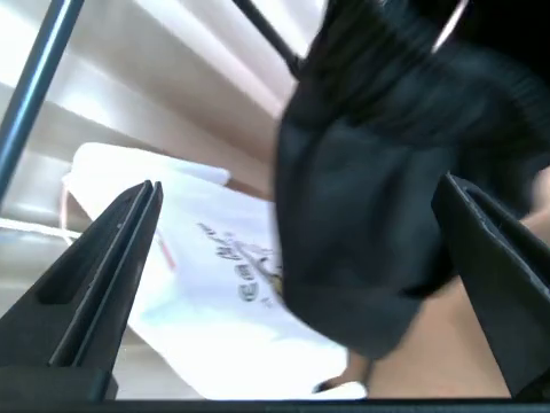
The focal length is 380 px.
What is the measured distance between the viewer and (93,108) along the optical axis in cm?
61.1

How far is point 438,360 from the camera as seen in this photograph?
1161 millimetres

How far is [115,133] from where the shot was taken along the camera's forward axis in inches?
25.54

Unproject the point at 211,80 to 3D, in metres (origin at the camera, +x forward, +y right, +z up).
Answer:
(0.798, -0.139, 0.271)

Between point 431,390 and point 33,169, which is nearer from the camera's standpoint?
point 33,169

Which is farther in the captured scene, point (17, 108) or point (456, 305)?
point (456, 305)

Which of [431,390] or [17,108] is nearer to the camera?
[17,108]

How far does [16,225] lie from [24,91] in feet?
0.969

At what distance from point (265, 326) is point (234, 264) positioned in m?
0.106

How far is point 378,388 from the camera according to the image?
123.7 cm

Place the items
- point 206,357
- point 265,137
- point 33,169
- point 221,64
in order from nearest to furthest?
point 206,357, point 33,169, point 221,64, point 265,137

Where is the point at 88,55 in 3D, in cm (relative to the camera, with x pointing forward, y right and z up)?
(59.5, -30.4, 24.6)

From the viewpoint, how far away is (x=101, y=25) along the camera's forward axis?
0.592 m

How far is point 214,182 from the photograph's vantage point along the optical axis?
81.3 centimetres

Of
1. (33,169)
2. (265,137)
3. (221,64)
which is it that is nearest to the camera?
(33,169)

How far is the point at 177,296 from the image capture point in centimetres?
45.6

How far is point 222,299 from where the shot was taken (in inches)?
20.69

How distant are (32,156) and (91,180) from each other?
0.120m

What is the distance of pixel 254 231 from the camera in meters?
0.825

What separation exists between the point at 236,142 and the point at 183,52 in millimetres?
305

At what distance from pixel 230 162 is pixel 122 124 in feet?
1.082

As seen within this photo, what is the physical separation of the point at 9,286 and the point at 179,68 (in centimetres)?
48.5

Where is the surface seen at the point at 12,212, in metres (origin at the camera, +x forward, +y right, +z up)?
(0.537, -0.389, -0.009)
